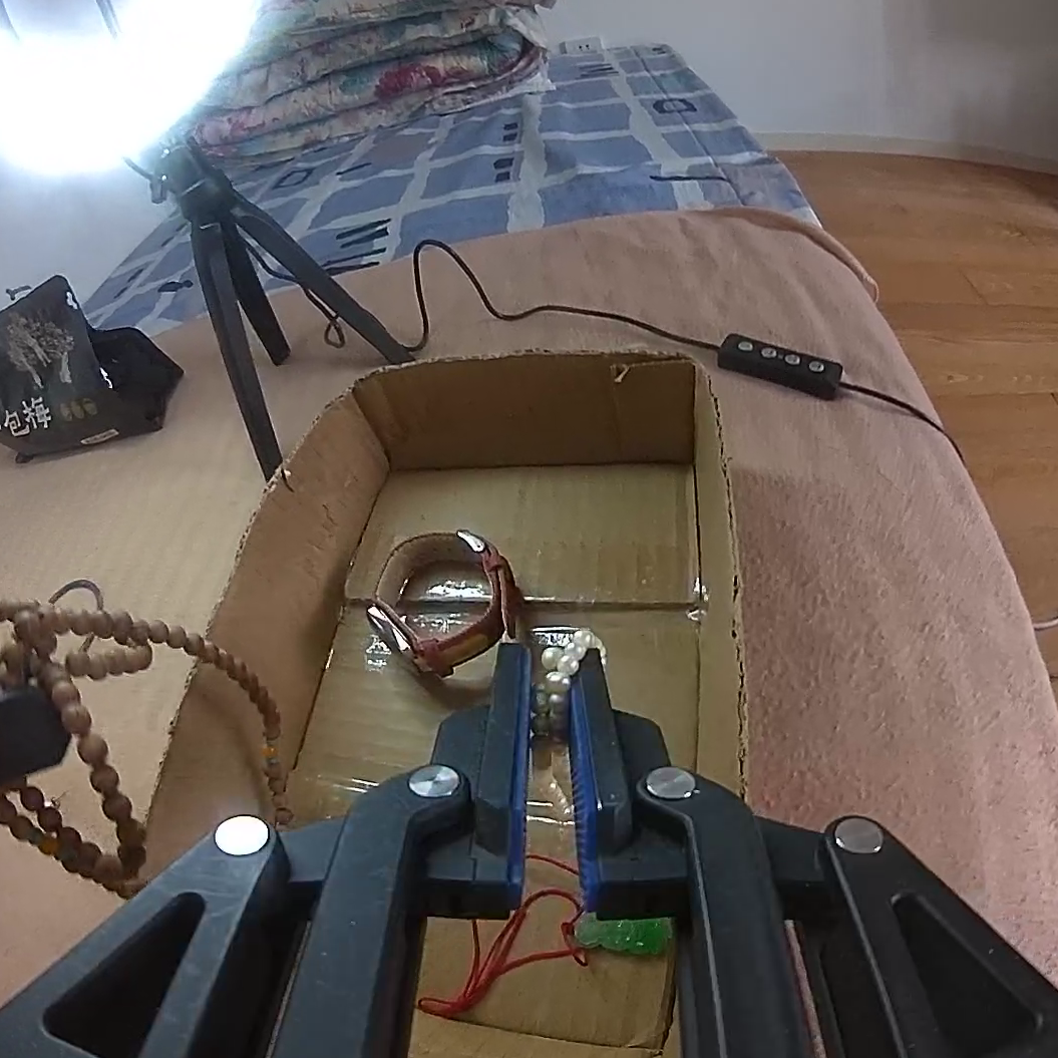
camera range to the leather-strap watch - 21.7 centimetres
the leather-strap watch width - 5.7 centimetres
